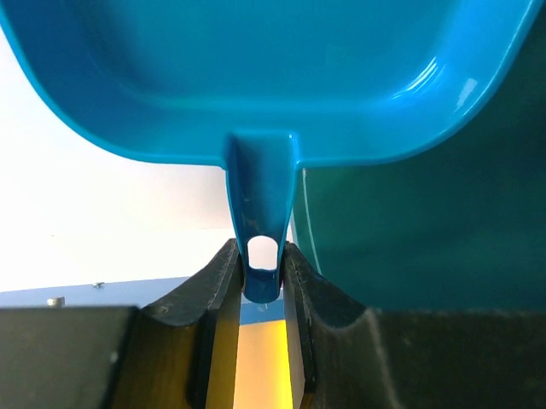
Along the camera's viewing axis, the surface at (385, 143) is 10 cm out.
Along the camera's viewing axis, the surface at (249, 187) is 11 cm out.
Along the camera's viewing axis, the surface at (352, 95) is 11 cm out.
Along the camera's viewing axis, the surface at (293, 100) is 11 cm out.
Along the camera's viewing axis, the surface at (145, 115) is 10 cm out.
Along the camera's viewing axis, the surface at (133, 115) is 10 cm out.
